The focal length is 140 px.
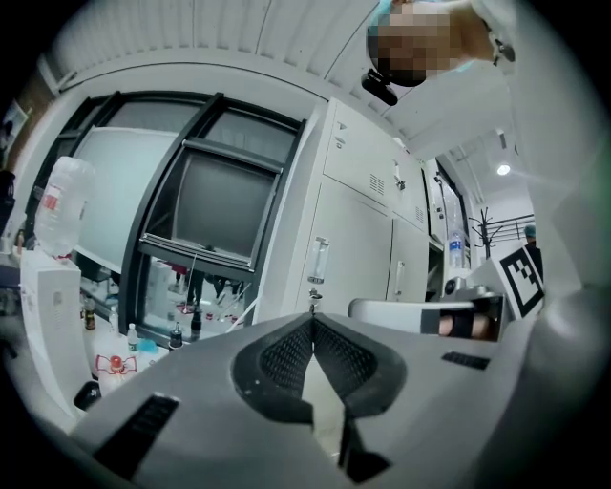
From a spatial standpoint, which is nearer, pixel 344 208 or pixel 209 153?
pixel 344 208

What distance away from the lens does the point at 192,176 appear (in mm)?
918

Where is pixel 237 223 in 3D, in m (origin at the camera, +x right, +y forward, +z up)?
(-0.551, 1.072, 0.164)

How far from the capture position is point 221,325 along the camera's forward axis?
3.865 ft

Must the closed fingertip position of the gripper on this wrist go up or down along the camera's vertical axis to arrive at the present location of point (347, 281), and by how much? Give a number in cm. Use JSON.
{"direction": "down", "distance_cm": 4.3}

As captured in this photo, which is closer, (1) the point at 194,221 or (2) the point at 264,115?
(1) the point at 194,221

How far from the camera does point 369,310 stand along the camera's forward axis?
10.7 cm

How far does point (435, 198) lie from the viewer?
0.63m

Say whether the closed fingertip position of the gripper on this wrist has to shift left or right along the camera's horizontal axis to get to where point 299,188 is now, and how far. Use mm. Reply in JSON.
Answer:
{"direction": "left", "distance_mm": 33}

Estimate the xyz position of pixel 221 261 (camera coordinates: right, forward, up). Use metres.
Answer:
(-0.575, 0.880, -0.117)

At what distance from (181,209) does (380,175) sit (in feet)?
4.47

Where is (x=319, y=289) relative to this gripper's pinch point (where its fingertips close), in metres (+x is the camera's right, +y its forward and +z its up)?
(0.021, 0.213, -0.053)

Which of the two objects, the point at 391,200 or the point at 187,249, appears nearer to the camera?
the point at 391,200

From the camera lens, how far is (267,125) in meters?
1.24

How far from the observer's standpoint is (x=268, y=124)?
1240 millimetres

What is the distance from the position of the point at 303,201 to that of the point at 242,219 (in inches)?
34.88

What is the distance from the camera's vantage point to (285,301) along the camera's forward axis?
29.3 centimetres

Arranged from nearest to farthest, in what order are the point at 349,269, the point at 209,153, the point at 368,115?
the point at 349,269
the point at 209,153
the point at 368,115

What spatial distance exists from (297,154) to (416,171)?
2.716ft

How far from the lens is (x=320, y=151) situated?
1.240ft

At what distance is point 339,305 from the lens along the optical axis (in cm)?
33.7

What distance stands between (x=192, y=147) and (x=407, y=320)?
1.44m

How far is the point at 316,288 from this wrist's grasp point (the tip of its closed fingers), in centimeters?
21.8

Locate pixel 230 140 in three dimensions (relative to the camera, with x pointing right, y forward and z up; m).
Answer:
(-0.720, 1.100, 0.974)

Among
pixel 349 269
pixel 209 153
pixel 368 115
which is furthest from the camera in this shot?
pixel 368 115

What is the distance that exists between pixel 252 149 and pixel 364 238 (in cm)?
134.5

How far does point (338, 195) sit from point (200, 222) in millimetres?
1114
